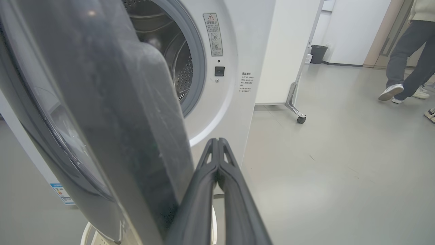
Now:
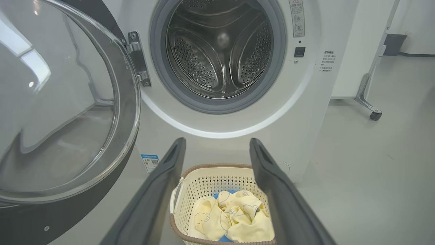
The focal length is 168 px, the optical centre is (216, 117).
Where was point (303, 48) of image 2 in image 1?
[222, 68]
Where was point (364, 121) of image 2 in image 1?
[293, 125]
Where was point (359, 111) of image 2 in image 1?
[289, 115]
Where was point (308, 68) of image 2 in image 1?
[229, 88]
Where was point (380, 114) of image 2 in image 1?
[304, 118]
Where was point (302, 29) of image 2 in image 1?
[220, 49]
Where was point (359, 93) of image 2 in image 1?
[288, 100]
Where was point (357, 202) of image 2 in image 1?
[284, 206]
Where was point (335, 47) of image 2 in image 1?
[253, 69]
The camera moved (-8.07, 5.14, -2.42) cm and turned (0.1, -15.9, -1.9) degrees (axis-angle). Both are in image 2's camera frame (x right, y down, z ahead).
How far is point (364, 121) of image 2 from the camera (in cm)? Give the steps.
Same point in image 1: (293, 125)
Lens distortion: too large to triangulate
Depth by eye: about 95.9 cm
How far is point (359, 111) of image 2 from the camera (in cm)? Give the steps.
Same point in image 1: (289, 115)
Lens distortion: too large to triangulate
Depth by eye: about 107.1 cm
